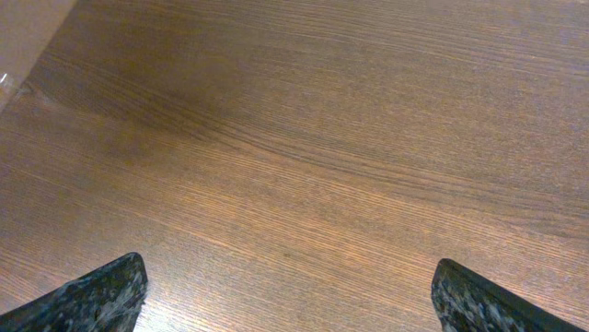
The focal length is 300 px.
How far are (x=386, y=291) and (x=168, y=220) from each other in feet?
0.77

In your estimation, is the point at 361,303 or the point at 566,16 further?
the point at 566,16

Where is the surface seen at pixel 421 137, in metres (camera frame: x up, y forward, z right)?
(0.031, 0.317, 0.135)

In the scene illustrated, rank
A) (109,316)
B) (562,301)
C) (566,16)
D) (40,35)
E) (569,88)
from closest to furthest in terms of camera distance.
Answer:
(109,316) < (562,301) < (569,88) < (566,16) < (40,35)

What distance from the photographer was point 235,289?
0.956 ft

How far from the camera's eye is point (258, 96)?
1.193 ft

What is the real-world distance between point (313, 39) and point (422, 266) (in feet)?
0.96

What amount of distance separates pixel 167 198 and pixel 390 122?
263mm

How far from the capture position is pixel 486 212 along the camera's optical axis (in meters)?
0.28

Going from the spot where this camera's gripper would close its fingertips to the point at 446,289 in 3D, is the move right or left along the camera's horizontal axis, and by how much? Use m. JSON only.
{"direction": "right", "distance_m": 0.047}

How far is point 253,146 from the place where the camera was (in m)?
0.34

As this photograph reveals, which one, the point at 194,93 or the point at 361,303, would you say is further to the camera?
the point at 194,93

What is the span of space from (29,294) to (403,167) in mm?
420

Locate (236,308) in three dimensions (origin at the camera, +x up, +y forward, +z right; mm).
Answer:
(-136, 285, -57)

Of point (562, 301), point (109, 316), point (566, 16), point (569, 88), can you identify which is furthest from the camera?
point (566, 16)

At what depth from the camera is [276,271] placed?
0.29 m

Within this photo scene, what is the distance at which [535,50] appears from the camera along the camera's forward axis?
33.4cm

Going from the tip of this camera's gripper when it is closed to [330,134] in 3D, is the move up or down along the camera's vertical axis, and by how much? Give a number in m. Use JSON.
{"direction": "up", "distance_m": 0.070}

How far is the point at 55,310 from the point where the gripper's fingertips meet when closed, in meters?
0.06

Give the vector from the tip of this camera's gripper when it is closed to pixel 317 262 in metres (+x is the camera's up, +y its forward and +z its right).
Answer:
(-0.059, 0.194, 0.023)

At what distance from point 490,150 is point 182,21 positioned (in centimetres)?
42.6

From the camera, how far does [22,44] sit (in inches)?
16.52

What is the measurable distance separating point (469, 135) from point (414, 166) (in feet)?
0.22

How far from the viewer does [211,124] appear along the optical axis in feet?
1.18

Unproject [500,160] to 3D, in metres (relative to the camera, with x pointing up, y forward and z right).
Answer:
(0.006, 0.297, 0.206)

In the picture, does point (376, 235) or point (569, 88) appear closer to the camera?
point (376, 235)

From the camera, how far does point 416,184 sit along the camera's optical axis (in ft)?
0.99
